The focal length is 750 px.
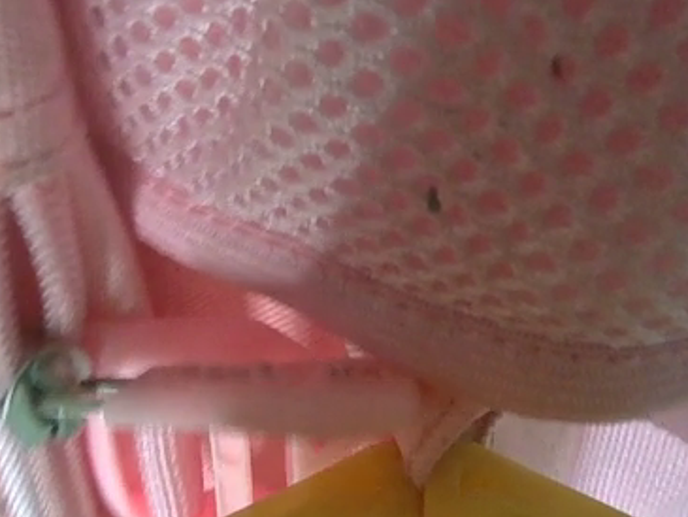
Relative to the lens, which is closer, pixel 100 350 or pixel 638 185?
pixel 638 185

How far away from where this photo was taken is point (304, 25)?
64mm

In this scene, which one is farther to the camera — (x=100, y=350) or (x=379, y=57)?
(x=100, y=350)

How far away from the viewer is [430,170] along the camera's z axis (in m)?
0.067

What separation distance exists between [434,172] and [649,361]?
0.098 ft

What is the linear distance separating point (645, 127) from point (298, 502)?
0.049m

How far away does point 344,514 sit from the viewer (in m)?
0.074

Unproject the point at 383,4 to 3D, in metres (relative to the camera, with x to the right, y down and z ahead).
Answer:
(0.003, -0.021, 0.060)

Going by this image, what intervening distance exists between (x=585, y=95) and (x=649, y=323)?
0.025 m

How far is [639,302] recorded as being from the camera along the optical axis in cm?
6.9

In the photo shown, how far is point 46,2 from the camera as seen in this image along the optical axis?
7.9 cm

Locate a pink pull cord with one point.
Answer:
[257, 402]

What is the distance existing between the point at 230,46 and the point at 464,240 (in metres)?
0.029

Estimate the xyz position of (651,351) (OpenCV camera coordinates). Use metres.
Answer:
(0.031, 0.009, 0.074)

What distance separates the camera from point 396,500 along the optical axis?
7.6cm

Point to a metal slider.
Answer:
(46, 389)

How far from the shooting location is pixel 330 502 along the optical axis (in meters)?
0.076

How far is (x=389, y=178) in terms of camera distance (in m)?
0.069
